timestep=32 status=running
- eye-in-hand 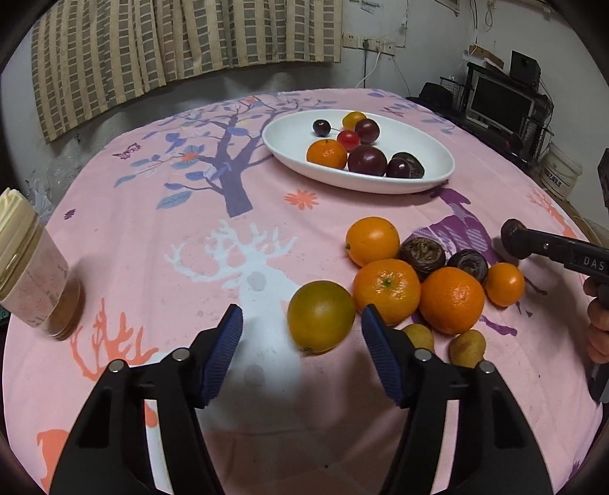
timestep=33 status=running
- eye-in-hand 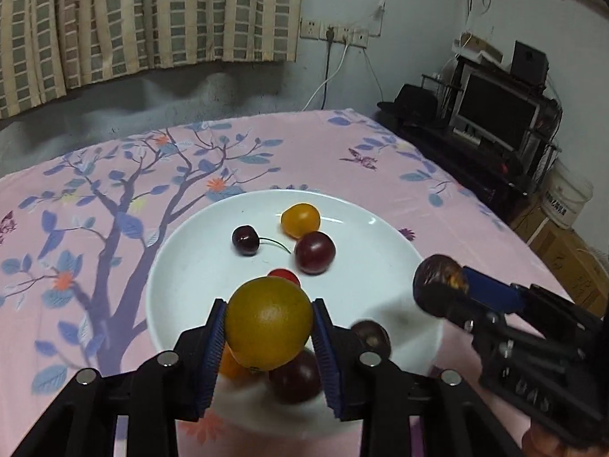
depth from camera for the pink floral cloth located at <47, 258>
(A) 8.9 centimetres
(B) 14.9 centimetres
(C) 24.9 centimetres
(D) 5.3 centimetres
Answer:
(C)
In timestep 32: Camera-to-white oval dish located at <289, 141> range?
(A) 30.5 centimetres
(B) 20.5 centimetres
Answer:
(A)
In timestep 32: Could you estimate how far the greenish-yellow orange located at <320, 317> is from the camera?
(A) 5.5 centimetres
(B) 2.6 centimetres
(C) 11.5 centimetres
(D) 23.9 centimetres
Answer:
(C)
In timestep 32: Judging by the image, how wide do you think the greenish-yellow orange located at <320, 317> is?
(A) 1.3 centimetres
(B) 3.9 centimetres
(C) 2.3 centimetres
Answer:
(B)
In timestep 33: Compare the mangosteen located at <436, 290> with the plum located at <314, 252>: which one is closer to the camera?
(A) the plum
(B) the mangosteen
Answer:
(B)
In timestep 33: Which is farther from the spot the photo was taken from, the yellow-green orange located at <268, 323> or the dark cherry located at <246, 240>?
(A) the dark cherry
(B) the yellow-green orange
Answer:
(A)
